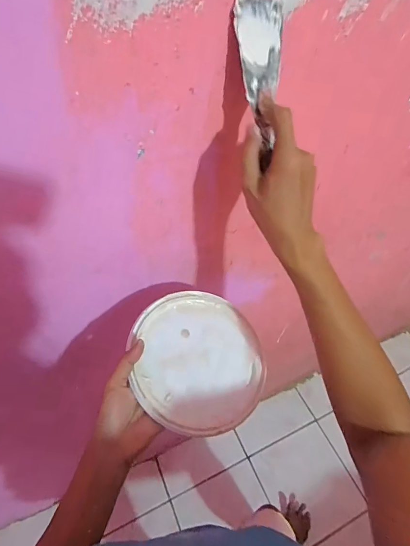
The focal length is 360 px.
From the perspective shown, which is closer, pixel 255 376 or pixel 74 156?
pixel 74 156

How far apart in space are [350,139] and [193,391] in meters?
0.404

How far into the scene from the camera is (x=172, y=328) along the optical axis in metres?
0.488

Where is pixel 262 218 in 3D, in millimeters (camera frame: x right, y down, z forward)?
(55, -53, 343)

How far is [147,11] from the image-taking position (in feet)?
0.884

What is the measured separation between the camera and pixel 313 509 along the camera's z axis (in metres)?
1.258

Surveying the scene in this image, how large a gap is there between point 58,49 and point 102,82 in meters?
0.043

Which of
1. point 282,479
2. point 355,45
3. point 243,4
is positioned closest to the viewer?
point 243,4

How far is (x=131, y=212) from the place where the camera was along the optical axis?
424 millimetres

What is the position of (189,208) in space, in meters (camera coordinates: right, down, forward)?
(-0.021, -0.085, 0.461)

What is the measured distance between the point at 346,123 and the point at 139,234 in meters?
0.314

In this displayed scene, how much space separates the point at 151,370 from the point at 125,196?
0.696 ft

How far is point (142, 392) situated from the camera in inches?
17.06

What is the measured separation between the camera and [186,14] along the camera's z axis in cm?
28.4

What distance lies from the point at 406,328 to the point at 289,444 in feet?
2.494

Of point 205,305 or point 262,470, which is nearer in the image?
point 205,305

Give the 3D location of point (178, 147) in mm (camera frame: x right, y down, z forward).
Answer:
(-30, -139, 384)

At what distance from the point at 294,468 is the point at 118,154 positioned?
1315 millimetres

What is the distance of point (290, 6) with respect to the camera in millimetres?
316

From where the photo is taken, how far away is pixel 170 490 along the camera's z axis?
1.314 meters

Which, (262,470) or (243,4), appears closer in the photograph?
(243,4)

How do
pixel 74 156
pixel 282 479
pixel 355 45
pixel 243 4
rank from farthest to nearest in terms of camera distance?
pixel 282 479 > pixel 355 45 > pixel 74 156 > pixel 243 4

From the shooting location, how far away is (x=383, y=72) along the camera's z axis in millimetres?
432
